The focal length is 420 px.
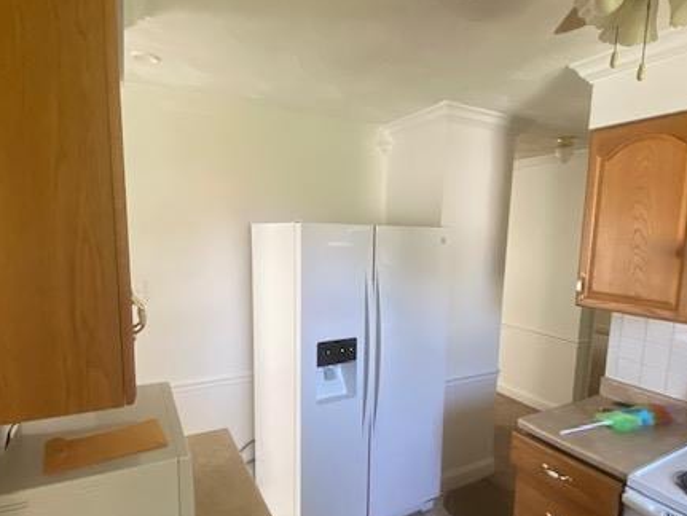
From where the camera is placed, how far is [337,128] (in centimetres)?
281

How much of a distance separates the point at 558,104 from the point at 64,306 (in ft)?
8.12

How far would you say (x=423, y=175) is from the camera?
2.67 metres

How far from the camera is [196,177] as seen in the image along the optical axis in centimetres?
245

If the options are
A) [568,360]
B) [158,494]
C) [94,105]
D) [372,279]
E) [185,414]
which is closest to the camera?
[94,105]

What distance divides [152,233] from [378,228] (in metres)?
1.24

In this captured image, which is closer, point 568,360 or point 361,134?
point 361,134

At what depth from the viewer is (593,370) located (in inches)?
142

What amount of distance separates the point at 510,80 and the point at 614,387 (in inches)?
59.9

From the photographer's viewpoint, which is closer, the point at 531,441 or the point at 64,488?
the point at 64,488

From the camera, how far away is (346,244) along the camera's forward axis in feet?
6.48

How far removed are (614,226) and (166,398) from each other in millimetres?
1745

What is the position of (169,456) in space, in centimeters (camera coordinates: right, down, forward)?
(-38, 44, 91)

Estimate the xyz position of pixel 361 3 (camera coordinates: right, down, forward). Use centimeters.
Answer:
(6, -82, 146)

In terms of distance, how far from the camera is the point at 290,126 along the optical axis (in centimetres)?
268

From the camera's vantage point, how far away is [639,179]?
5.21ft

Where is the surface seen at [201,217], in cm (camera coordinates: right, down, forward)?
(-79, -22, 246)

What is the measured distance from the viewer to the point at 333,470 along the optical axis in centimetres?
199

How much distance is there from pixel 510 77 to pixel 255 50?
3.75 ft

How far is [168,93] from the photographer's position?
237 cm

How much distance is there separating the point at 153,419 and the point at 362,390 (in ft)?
3.80

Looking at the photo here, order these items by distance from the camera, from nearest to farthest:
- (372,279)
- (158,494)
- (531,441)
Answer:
(158,494)
(531,441)
(372,279)
